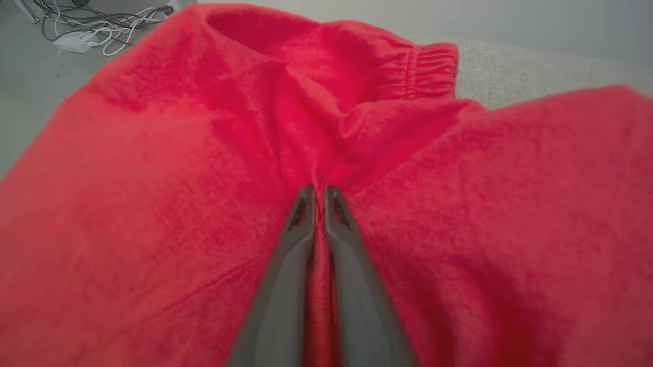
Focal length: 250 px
**Question:** If I drew a straight line from the white adapter at column 75, row 43 to the spot at pixel column 494, row 89, how long would it be?
**Answer:** 1461mm

**Question:** What's the range from the camera to the spot at pixel column 485, row 97?
**Answer:** 141mm

**Question:** Say the depth of the white adapter at column 75, row 43.
**Answer:** 943mm

**Question:** Could you estimate how far the spot at pixel column 567, row 86 is from the camera?
**Answer:** 141mm

**Question:** In this image, which is closer: the spot at pixel column 77, row 14 or the spot at pixel column 552, row 75?
**Answer:** the spot at pixel column 552, row 75

**Question:** Range to the spot at pixel column 467, row 67?
**Answer:** 159mm

**Question:** The spot at pixel column 494, row 89 is less than 90mm from camera, true? Reply YES or NO.
**Answer:** NO

**Question:** Give the depth of the spot at pixel column 491, row 80 relative to the camera.
**Answer:** 149mm

